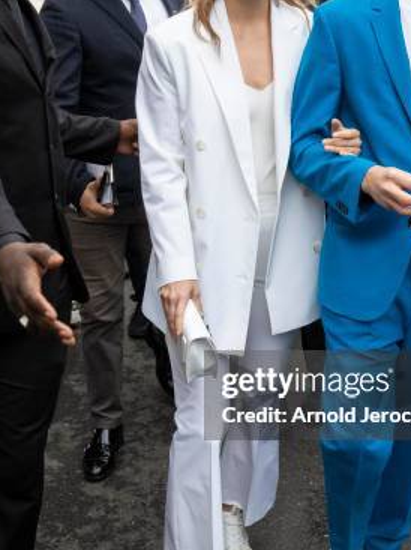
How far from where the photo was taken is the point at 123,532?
9.42ft

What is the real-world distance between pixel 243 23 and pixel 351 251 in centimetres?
76

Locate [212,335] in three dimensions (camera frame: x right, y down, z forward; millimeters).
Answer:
(21, 179, 2362)

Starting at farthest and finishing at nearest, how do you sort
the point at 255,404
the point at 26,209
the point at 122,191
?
the point at 122,191 → the point at 255,404 → the point at 26,209

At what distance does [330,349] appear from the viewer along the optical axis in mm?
2293

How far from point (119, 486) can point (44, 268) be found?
6.04 ft

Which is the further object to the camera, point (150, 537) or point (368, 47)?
point (150, 537)

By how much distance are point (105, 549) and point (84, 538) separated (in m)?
0.10

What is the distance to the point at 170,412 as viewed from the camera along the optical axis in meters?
3.75

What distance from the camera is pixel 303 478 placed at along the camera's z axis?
320cm

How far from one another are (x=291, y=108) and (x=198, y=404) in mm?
906

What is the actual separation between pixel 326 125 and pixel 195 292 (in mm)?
597

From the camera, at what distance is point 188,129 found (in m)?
2.27

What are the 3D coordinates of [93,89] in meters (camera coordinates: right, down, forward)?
(-0.45, -0.75, 3.21)

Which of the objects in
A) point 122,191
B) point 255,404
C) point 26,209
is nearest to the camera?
point 26,209

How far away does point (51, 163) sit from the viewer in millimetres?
2040

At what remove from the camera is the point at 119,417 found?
11.0ft

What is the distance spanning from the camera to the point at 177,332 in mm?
2224

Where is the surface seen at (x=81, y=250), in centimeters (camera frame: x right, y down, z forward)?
(-51, -10, 327)

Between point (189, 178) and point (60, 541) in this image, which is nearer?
point (189, 178)

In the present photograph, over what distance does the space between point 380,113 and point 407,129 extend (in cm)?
9

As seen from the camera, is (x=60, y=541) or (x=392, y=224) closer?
(x=392, y=224)

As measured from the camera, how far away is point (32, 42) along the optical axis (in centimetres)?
206
